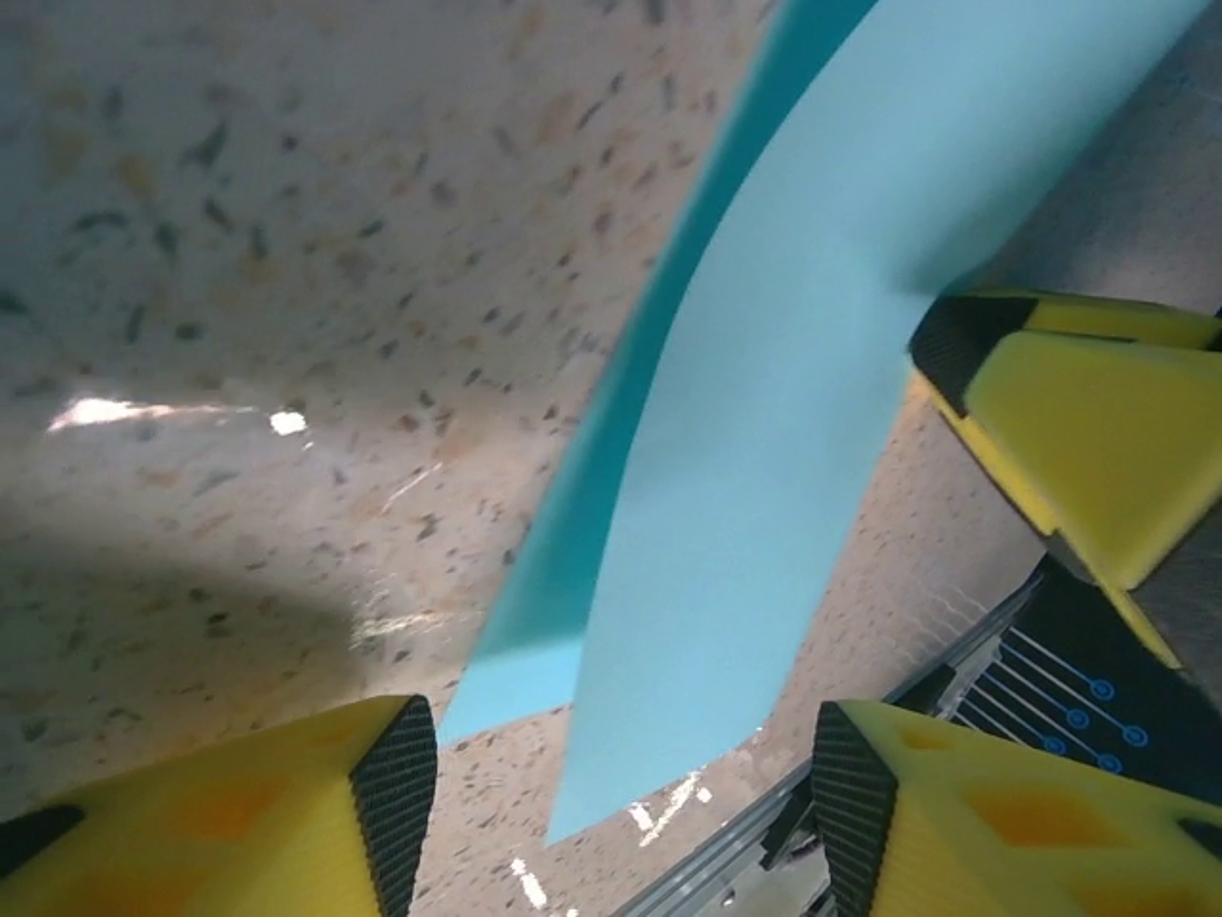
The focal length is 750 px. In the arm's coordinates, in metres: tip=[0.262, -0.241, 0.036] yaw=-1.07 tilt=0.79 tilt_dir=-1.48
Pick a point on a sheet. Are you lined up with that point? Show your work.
Sheet: pixel (764, 421)
Going straight down, the gripper lands at: (497, 602)
Error right in the picture ≈ 0.056 m
Error up in the picture ≈ 0.002 m
Picture right, in the arm's axes = (cos(yaw), sin(yaw)) = (cos(-1.07), sin(-1.07)) = (0.480, -0.877)
Picture up, in the arm's axes = (-sin(yaw), cos(yaw)) = (0.877, 0.480)
Move = error right × picture right + error up × picture up = 0.056 × (0.480, -0.877) + 0.002 × (0.877, 0.480) = (0.029, -0.048) m
Goal = tip + move = (0.262, -0.241) + (0.029, -0.048) = (0.291, -0.289) m
Distance to move = √(0.029² + (-0.048)²) = 0.056 m
Lined up (within 0.02 m)? 0.056 ≥ 0.02, so no
